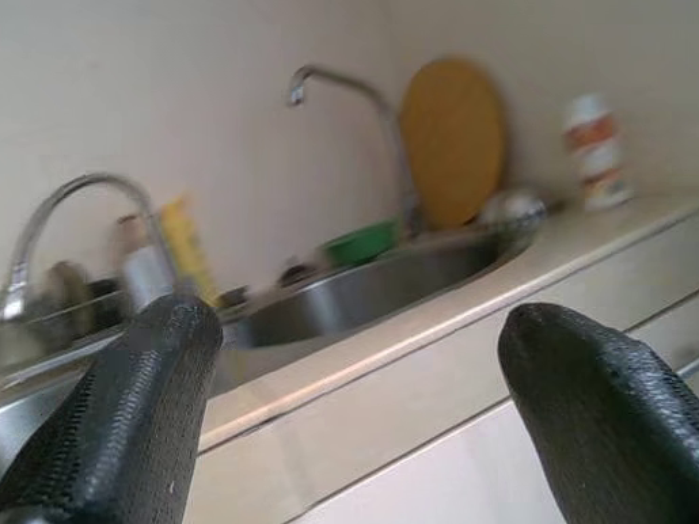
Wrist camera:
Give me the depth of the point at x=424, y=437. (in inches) 17.2in
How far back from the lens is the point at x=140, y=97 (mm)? 892mm
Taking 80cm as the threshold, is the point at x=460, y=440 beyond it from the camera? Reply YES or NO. NO
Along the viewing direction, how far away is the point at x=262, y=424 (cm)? 38.9cm
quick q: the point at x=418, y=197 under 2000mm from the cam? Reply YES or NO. YES
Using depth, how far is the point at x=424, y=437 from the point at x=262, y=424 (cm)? 13.1cm
